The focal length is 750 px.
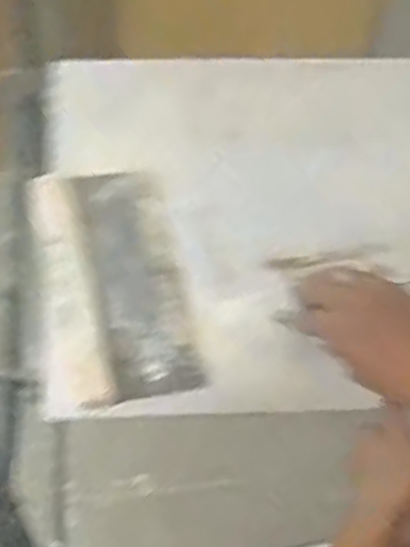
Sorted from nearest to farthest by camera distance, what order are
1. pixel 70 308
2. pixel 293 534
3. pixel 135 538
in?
pixel 70 308
pixel 135 538
pixel 293 534

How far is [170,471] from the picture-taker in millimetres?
1538

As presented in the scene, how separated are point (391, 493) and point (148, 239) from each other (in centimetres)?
32.4

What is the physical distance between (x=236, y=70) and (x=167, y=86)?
0.249ft

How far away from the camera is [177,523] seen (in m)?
1.51

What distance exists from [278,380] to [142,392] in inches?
4.85

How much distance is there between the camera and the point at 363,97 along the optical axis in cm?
79.3

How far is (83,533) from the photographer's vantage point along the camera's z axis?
1.37 meters

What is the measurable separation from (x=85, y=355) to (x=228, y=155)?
0.27 m

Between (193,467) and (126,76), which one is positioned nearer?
(126,76)

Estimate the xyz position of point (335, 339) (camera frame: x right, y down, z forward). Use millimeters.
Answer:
(102, 52, 584)

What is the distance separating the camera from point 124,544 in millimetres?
1424

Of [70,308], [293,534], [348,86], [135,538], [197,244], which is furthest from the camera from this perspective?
[293,534]

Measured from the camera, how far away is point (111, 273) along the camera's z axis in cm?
68.0

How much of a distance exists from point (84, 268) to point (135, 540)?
0.94 meters

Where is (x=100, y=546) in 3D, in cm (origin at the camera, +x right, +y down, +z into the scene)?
(-20.2, 52.5, 138.0)

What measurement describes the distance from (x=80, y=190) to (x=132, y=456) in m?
0.90

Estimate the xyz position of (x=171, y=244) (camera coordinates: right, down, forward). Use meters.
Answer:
(-0.032, -0.026, 0.710)

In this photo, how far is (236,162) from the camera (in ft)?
2.56

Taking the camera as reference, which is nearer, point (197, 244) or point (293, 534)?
point (197, 244)

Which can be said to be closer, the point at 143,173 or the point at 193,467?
the point at 143,173

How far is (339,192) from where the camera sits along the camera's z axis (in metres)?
0.77

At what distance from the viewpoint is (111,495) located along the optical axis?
144.9cm
